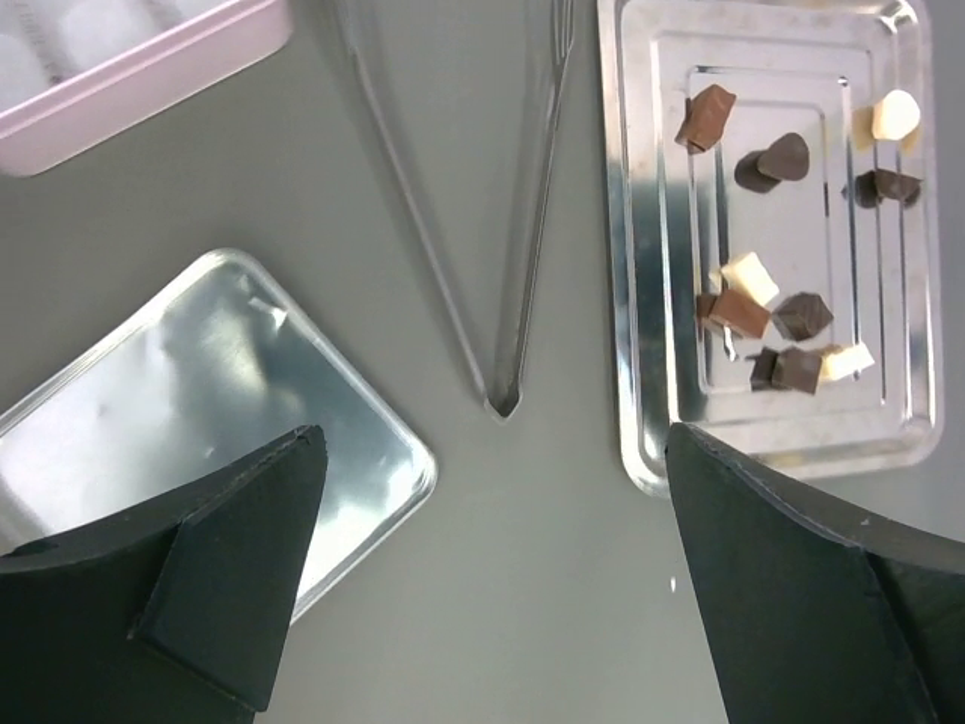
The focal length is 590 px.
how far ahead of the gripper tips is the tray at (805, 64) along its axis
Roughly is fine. 0.35 meters.
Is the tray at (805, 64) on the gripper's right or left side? Right.
